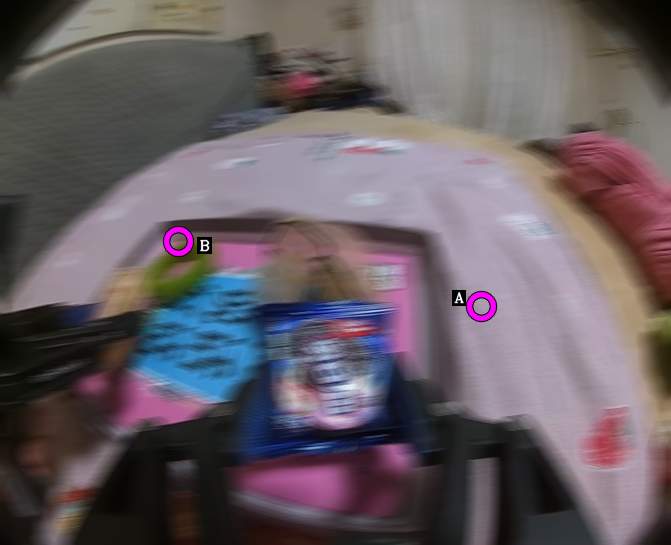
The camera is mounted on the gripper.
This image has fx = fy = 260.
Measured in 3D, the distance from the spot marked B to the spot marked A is 13.1 in.
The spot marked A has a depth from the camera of 7.6 in.
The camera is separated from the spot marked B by 10.6 in.
